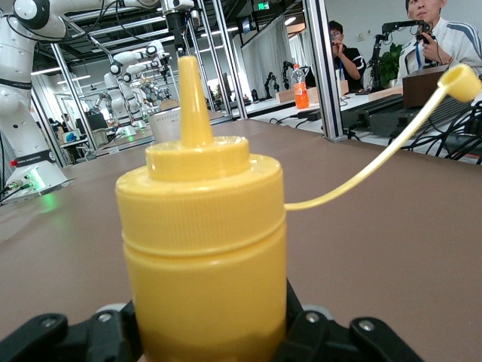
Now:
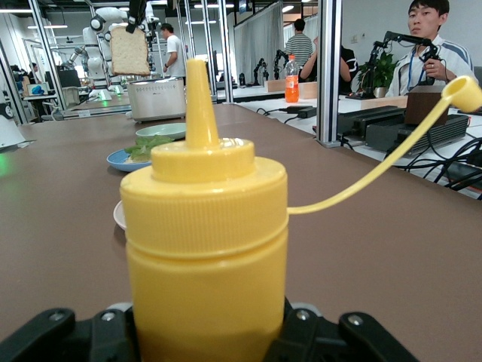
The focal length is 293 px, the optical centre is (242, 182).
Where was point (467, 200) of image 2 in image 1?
[467, 167]
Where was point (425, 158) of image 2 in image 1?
[427, 136]
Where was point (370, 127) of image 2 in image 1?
[373, 116]
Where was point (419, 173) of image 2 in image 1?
[421, 150]
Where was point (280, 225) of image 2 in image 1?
moved
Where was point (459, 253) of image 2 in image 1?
[449, 209]
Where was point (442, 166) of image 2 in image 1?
[440, 139]
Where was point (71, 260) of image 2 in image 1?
[118, 261]
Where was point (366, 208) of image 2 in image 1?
[367, 186]
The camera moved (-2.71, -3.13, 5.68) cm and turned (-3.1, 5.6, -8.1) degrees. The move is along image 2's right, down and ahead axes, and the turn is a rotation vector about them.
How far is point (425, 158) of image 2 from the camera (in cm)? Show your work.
In image 1: (427, 136)
Lens distortion: small
Corrected for the turn = (427, 136) rotated by (3.1, -5.6, 8.1) degrees = (396, 146)
Disparity in x = 396 - 425 = -29 px
Pixels from centre = 396 - 242 = 154 px
Depth = (focal length * move right - pixels from centre * move ahead) / disparity = (293 * (-2.71) - 154 * 5.68) / (-29) = (-794.03 - 874.72) / (-29) = -1668.75 / (-29) = 57.5 cm
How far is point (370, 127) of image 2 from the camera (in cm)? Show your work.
In image 1: (373, 116)
Lens distortion: small
Corrected for the turn = (373, 116) rotated by (3.1, -5.6, 8.1) degrees = (350, 119)
Disparity in x = 350 - 370 = -20 px
Pixels from centre = 350 - 242 = 108 px
Depth = (focal length * move right - pixels from centre * move ahead) / disparity = (293 * (-2.71) - 108 * 5.68) / (-20) = (-794.03 - 613.44) / (-20) = -1407.47 / (-20) = 70.4 cm
